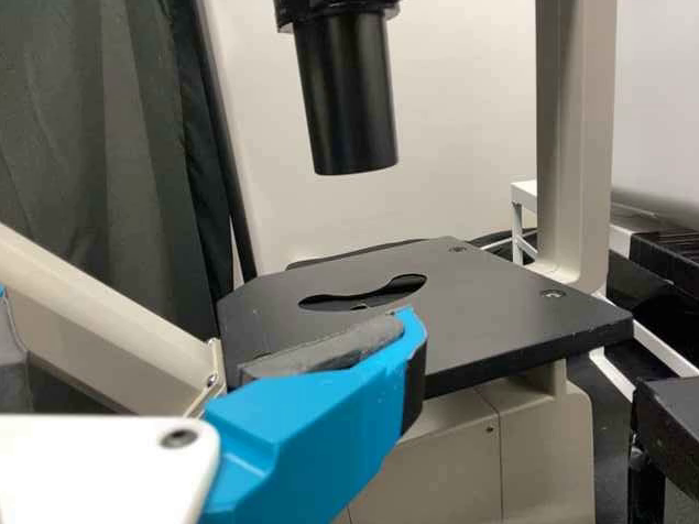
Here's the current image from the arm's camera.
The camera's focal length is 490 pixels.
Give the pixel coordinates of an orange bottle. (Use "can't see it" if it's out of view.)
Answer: can't see it
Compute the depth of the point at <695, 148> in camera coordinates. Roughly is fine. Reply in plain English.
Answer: The point at <695, 148> is at a depth of 35 cm.
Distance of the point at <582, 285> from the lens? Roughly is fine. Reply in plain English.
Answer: From the viewpoint of this photo, the point at <582, 285> is 32 cm away.
